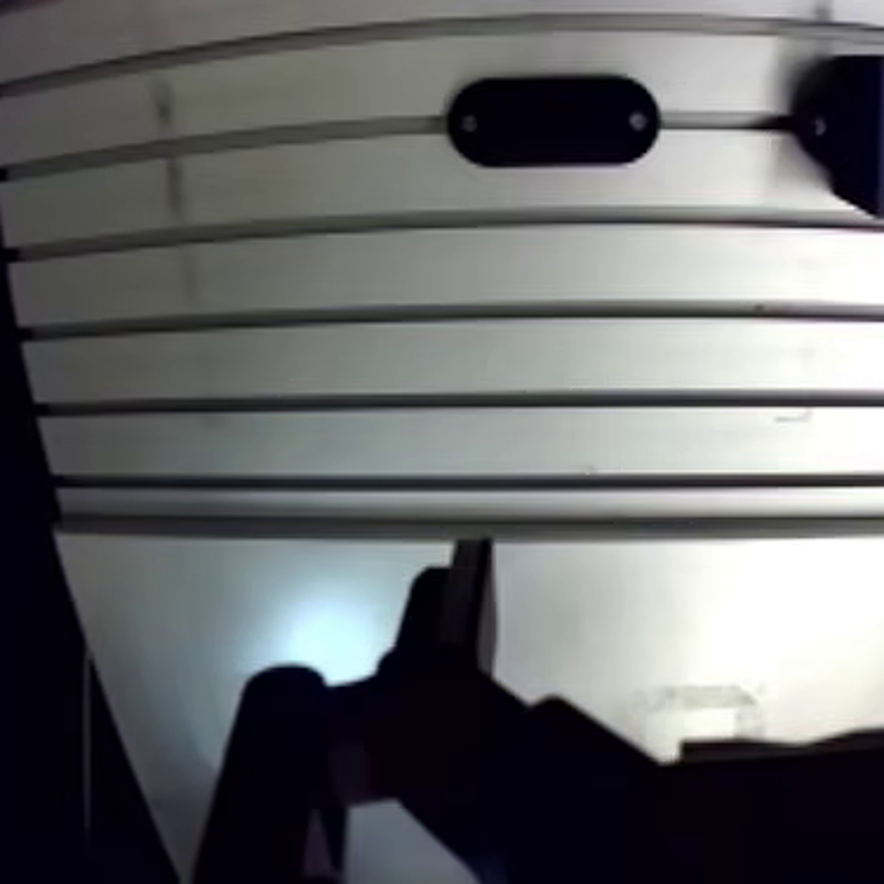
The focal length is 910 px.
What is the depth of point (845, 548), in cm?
51.4
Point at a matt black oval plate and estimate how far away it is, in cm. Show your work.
Pixel: (527, 121)
Edges: (447, 121), (659, 121)
Span in the image = 659 - 447 = 212 px
True span ≈ 10.3 cm
Distance = focal length * true span / span in the image = 910 * 10.3 / 212 = 44.2 cm
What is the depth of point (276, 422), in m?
0.502
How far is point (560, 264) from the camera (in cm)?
46.1
